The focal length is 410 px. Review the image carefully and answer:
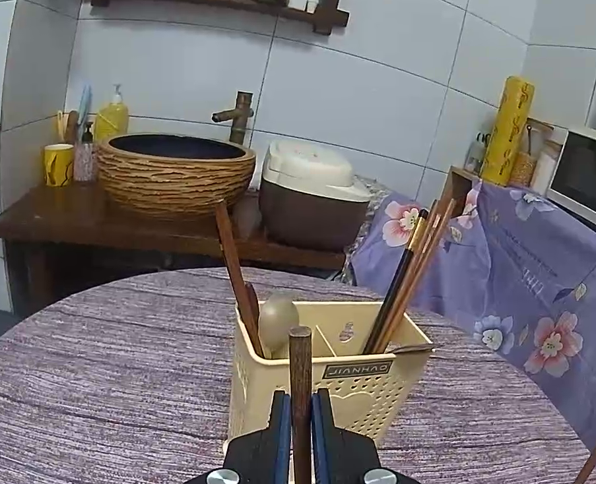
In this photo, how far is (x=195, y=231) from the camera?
0.824m

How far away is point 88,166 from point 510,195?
3.898 feet

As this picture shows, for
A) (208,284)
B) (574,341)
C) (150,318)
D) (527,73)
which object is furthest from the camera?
(527,73)

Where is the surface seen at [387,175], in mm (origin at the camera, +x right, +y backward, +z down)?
(303, -1348, -233)

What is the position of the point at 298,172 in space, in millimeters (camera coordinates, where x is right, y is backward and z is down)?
(1, -784, -136)

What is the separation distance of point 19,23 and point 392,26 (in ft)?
3.445

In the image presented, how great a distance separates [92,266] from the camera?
1.016 meters

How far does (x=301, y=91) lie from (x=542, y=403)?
104.9 cm

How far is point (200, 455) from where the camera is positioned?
0.323m

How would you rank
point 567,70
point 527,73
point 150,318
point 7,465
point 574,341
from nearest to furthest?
point 7,465 < point 150,318 < point 574,341 < point 567,70 < point 527,73

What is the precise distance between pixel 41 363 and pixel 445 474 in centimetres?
45.8

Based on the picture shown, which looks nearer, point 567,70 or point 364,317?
point 364,317

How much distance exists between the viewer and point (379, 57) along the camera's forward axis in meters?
1.183

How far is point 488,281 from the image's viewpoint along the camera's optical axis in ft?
3.362

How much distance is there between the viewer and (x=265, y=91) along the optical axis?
46.07 inches

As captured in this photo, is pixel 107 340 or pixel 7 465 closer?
pixel 7 465

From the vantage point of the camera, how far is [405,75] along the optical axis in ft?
4.002

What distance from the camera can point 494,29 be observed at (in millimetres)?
1191

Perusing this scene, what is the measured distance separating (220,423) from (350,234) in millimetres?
578

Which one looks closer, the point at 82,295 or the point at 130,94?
the point at 82,295

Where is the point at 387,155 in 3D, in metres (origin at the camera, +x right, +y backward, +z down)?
(0.296, -1.319, -0.296)

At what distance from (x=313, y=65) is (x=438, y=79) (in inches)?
16.86

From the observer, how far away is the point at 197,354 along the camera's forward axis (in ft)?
1.503
